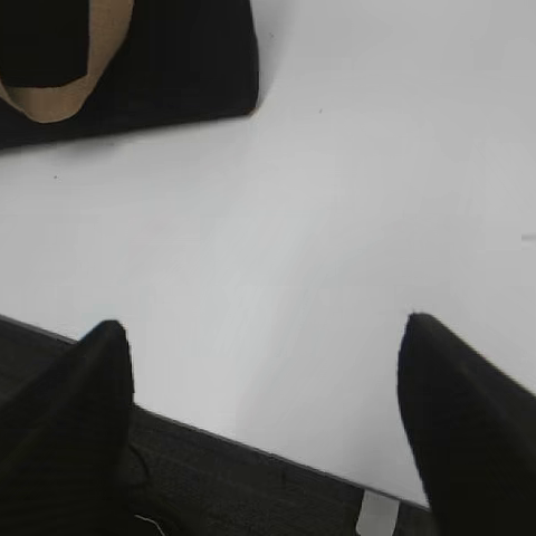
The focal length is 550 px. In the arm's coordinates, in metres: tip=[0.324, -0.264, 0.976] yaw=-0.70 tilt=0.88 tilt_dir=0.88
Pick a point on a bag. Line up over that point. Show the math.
Bag: pixel (139, 67)
Where the gripper would land: (267, 454)
Gap right in the picture ≈ -0.076 m
Gap up in the picture ≈ 0.218 m
Picture right, in the arm's axes = (cos(yaw), sin(yaw)) = (cos(-0.70), sin(-0.70)) = (0.765, -0.644)
Picture up, in the arm's axes = (-sin(yaw), cos(yaw)) = (0.644, 0.765)
Move = gap right · picture right + gap up · picture up = -0.076 · (0.765, -0.644) + 0.218 · (0.644, 0.765) = (0.082, 0.216) m
New position = tip + move = (0.324, -0.264) + (0.082, 0.216) = (0.406, -0.048) m
Length of the move = √(0.082² + 0.216²) = 0.231 m
Lined up to begin with (within 0.02 m)? 0.231 ≥ 0.02, so no
